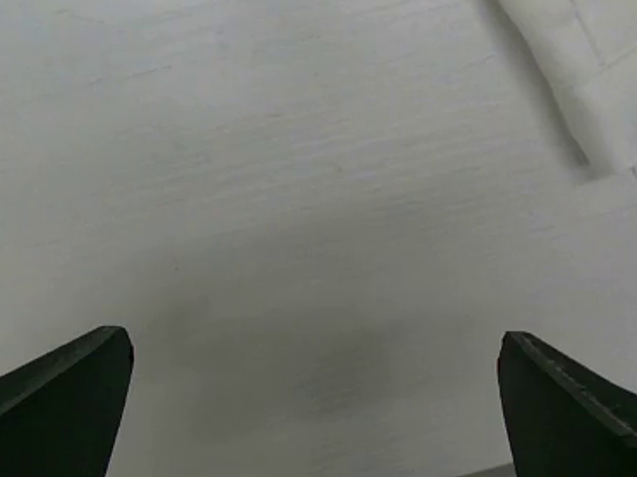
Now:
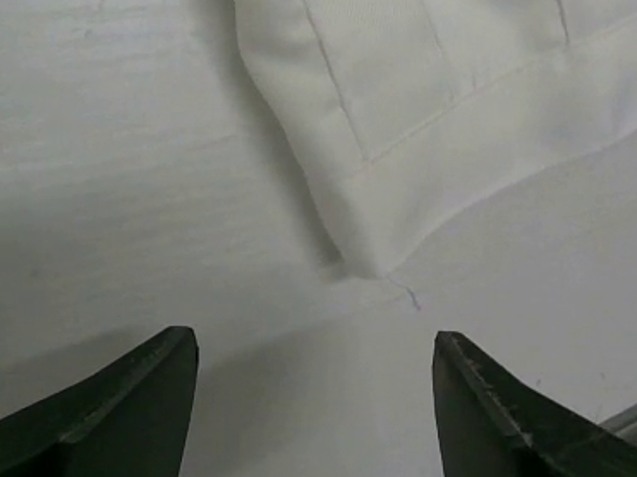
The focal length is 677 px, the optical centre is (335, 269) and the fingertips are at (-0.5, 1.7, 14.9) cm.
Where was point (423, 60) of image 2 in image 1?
out of view
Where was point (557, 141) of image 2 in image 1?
out of view
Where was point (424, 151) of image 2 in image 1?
out of view
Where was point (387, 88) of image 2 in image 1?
out of view
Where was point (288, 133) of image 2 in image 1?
[532, 49]
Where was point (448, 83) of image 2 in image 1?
out of view
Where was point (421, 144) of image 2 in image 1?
out of view
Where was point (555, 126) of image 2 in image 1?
out of view
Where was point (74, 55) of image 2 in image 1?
[366, 4]
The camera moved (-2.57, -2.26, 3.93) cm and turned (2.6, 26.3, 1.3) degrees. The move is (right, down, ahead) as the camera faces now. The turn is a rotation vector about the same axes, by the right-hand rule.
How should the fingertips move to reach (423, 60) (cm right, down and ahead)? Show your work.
In image 1: out of view, so can't triangulate
Depth ≈ 17.2 cm
Right of the camera = (x - centre x) * depth / focal length = (423 - 335) * 17.2 / 677 = 2.2 cm
Down from the camera = (y - centre y) * depth / focal length = (60 - 269) * 17.2 / 677 = -5.3 cm
From the fingertips = (right, down, depth) - fingertips = (2.2, -5.3, 17.2) - (-0.5, 1.7, 14.9) = (2.7, -7.0, 2.3) cm
If I closed now, would that point be between the fingertips? no
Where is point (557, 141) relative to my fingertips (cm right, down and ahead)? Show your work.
In image 1: out of view, so can't triangulate
Depth ≈ 19.2 cm
Right of the camera = (x - centre x) * depth / focal length = (557 - 335) * 19.2 / 677 = 6.3 cm
Down from the camera = (y - centre y) * depth / focal length = (141 - 269) * 19.2 / 677 = -3.6 cm
From the fingertips = (right, down, depth) - fingertips = (6.3, -3.6, 19.2) - (-0.5, 1.7, 14.9) = (6.8, -5.3, 4.3) cm
If I closed now, would that point be between the fingertips? no
